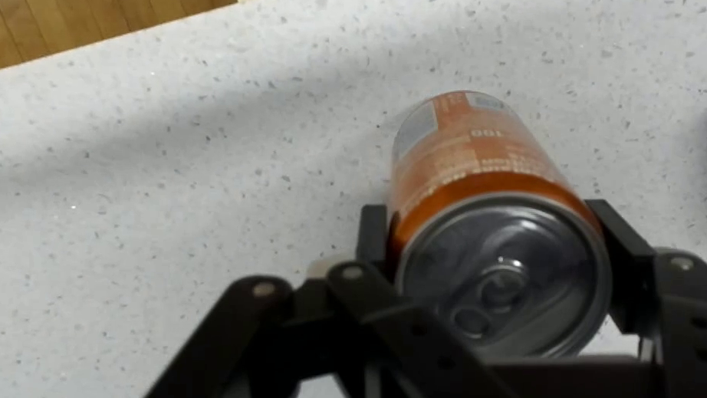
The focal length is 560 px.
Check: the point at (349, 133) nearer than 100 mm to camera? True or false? false
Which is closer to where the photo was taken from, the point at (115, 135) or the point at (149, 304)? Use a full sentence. From the camera's viewpoint, the closer of the point at (115, 135) and the point at (149, 304) is the point at (115, 135).
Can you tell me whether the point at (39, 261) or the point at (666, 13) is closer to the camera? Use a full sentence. Between the point at (39, 261) and the point at (666, 13), the one more in the foreground is the point at (666, 13).
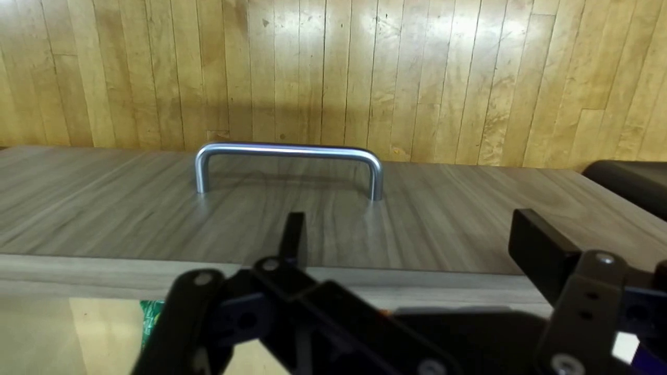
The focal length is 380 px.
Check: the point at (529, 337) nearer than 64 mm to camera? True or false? false
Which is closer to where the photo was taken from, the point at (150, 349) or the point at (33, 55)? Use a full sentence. From the camera's viewpoint, the closer of the point at (150, 349) and the point at (33, 55) is the point at (150, 349).
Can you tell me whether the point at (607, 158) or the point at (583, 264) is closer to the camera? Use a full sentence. Between the point at (607, 158) and the point at (583, 264), the one more in the foreground is the point at (583, 264).
